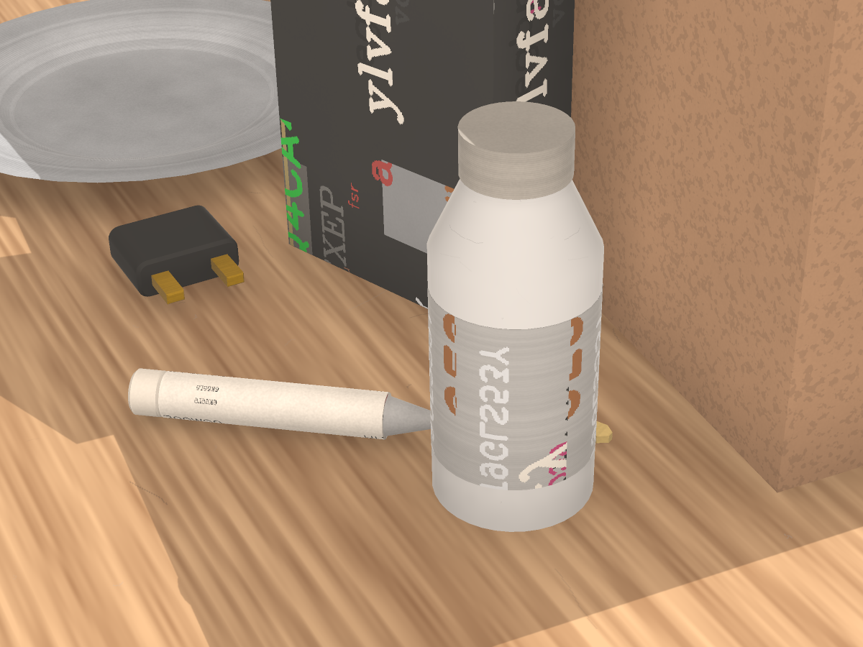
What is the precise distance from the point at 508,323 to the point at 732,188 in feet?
0.268

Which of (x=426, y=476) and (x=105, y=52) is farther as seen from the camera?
(x=105, y=52)

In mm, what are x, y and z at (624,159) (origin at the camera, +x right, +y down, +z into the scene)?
(60, -51, 514)

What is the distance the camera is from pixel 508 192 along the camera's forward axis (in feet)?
1.355

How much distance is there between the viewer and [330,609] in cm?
43.7

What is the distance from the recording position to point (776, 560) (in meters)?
0.450

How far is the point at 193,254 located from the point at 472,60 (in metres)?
0.133

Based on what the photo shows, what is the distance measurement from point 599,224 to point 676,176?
60mm

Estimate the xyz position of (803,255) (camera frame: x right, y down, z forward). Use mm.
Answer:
(98, -18, 432)

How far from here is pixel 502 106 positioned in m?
0.430

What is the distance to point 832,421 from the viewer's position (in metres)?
0.468

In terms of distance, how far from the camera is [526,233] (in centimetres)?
41.7

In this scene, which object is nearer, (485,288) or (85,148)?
(485,288)

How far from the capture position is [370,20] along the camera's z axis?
51.7 centimetres

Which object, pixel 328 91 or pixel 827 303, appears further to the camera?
pixel 328 91

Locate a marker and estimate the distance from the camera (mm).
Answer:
(273, 405), 495 mm

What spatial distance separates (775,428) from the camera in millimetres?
467

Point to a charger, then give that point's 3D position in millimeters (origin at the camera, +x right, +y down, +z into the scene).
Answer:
(175, 252), at (-88, -24, 567)

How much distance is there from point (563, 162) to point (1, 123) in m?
0.335
